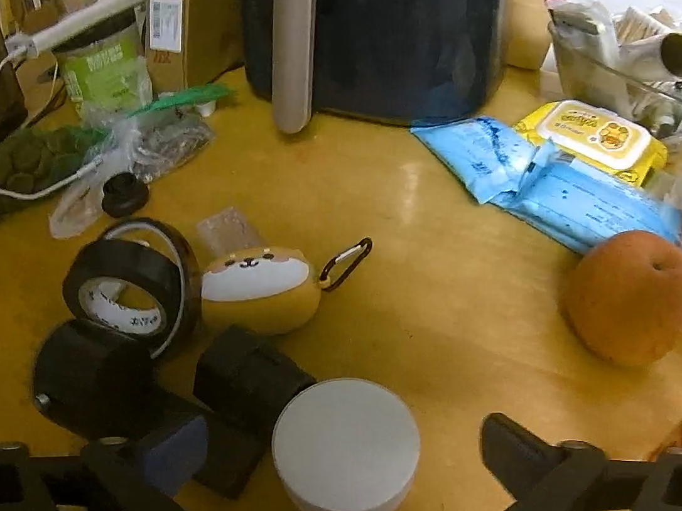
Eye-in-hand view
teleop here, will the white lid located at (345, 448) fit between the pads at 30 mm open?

no

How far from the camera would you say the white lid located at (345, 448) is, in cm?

16.2 cm

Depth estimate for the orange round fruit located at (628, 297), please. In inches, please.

8.5 in

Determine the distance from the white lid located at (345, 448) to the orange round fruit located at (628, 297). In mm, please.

168 mm

